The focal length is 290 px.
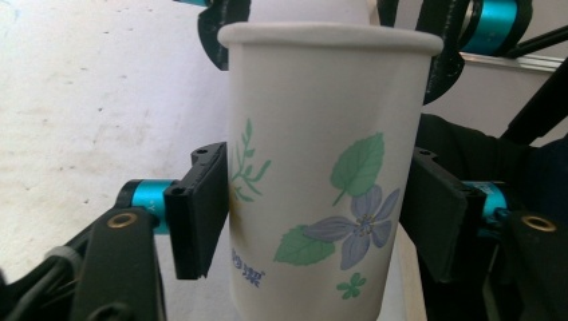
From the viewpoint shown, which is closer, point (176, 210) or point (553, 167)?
point (176, 210)

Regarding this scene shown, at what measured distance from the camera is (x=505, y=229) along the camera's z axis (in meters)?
0.06

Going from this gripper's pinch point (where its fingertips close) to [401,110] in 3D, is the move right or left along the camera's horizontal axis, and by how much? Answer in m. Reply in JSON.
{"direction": "right", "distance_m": 0.017}

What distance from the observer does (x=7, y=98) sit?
206mm

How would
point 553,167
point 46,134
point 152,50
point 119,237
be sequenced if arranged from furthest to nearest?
1. point 553,167
2. point 152,50
3. point 46,134
4. point 119,237

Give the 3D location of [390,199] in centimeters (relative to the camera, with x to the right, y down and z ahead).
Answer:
(2.8, 1.0, 7.6)

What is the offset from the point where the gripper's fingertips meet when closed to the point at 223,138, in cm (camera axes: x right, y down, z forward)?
(-5.0, -2.2, 8.1)

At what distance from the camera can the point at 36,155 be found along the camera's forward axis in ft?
0.61

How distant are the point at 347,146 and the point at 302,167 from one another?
0.037ft

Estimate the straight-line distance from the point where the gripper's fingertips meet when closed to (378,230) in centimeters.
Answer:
4.1

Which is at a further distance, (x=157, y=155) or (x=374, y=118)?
(x=157, y=155)

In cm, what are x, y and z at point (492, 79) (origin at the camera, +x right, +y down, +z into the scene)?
(71.9, -27.9, 99.6)

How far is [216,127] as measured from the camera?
7.83 inches

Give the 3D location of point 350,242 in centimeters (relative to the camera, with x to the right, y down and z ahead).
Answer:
(1.7, 2.1, 7.5)

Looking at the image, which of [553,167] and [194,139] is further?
[553,167]

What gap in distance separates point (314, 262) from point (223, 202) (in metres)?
0.03

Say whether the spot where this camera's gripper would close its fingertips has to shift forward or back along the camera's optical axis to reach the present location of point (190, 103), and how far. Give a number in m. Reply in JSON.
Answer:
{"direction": "forward", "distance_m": 0.095}

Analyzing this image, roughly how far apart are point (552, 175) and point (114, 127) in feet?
1.20

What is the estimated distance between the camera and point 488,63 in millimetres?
1032

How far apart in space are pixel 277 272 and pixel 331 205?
25mm

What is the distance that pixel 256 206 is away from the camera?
0.07 m

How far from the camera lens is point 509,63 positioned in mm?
1035

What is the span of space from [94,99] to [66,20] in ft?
0.33

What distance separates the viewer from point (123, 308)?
0.04 m

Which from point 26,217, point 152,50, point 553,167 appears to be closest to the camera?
point 26,217

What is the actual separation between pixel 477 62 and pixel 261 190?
49.05 inches

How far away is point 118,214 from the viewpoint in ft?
0.23
